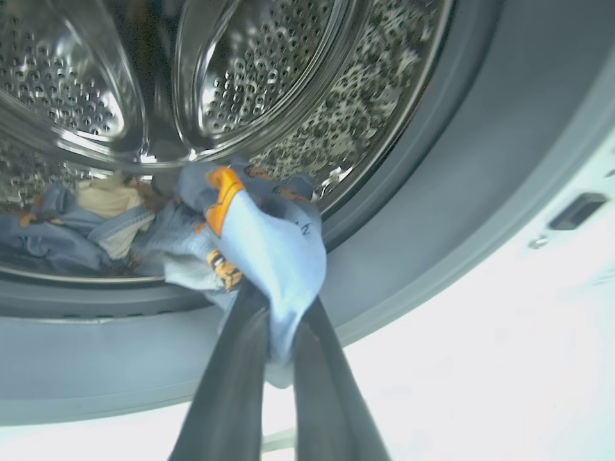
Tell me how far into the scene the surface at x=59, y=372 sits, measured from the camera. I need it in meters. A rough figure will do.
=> 0.19 m
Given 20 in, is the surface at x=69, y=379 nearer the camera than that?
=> yep
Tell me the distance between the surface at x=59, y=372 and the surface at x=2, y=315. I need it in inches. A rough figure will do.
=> 2 in
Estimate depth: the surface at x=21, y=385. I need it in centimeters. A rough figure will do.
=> 17 cm
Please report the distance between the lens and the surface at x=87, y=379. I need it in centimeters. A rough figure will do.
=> 19 cm
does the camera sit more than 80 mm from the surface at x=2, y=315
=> yep
